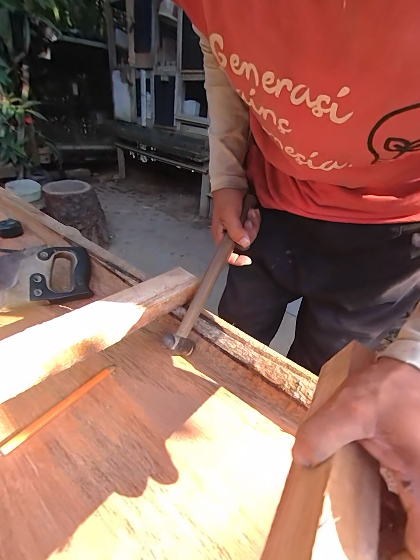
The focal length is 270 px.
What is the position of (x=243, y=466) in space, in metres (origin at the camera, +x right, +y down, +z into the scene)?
(0.039, 0.217, 0.314)

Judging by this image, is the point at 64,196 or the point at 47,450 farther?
the point at 64,196

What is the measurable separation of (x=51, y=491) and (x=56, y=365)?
0.128 metres

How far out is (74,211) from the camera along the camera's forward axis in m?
1.458

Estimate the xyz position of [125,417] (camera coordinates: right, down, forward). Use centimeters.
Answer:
(-11.0, 17.9, 35.2)

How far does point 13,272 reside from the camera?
0.487 metres

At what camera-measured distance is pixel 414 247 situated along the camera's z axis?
1.298 ft

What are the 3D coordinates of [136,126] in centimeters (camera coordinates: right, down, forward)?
(-64.1, -134.3, 236.4)

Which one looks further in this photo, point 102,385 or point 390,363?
point 102,385

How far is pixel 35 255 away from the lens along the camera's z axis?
509 mm

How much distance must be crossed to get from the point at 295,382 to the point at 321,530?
217 mm

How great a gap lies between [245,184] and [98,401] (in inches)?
15.99

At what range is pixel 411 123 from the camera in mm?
192

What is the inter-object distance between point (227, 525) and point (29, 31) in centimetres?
251.5

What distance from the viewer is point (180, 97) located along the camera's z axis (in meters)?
1.975

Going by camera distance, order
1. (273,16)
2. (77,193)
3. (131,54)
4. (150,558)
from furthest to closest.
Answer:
1. (131,54)
2. (77,193)
3. (150,558)
4. (273,16)

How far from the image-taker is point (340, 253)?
0.458 metres

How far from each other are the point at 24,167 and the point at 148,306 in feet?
6.816

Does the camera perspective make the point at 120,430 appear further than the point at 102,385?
No

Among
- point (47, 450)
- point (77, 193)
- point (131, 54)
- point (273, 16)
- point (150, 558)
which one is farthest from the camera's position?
point (131, 54)

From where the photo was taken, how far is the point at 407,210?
1.182ft

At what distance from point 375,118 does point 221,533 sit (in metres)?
0.389

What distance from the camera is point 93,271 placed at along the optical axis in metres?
0.554
